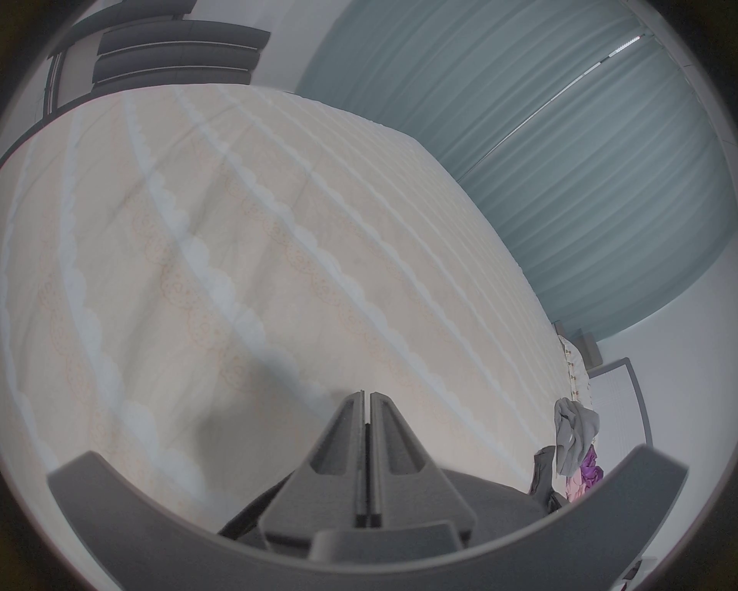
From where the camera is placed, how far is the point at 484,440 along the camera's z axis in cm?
16.7

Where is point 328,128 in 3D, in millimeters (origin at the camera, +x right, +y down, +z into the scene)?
(-73, -303, 293)

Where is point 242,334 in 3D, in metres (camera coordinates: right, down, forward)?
(-0.068, 0.021, 0.096)

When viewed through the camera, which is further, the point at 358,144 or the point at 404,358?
the point at 358,144

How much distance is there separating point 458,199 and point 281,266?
2.368ft

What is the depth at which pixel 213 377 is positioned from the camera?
0.078 m

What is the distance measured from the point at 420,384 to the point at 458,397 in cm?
5.7

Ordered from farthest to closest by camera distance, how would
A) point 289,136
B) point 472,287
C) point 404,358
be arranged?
1. point 472,287
2. point 289,136
3. point 404,358

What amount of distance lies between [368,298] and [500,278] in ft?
1.522

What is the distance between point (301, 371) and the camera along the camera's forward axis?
4.20 inches

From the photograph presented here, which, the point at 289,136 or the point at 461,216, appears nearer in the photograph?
the point at 289,136

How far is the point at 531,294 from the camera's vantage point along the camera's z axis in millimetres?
763

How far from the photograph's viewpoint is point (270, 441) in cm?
8.0

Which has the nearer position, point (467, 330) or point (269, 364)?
point (269, 364)

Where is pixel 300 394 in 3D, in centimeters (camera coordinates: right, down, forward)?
(-3.8, 5.5, 10.0)

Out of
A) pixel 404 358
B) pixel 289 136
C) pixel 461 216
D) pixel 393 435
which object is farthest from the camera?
pixel 461 216

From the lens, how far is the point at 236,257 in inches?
4.37

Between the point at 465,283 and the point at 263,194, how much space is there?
0.294 meters

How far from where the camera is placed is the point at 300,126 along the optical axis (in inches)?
9.46

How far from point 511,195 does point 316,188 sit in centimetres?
134.3

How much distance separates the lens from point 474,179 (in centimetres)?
105.8

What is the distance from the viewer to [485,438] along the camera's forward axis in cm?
16.9

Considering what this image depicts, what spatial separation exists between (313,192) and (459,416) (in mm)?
262
